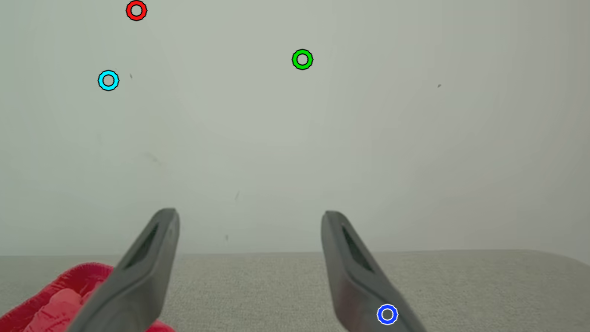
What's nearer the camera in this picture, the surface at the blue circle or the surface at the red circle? The surface at the blue circle.
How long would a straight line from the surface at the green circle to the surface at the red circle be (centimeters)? Approximately 29.6 centimeters.
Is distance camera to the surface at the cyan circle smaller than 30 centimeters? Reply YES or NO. NO.
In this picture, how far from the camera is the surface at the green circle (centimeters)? Approximately 62.7 centimeters.
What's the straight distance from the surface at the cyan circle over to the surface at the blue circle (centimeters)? Approximately 68.1 centimeters.
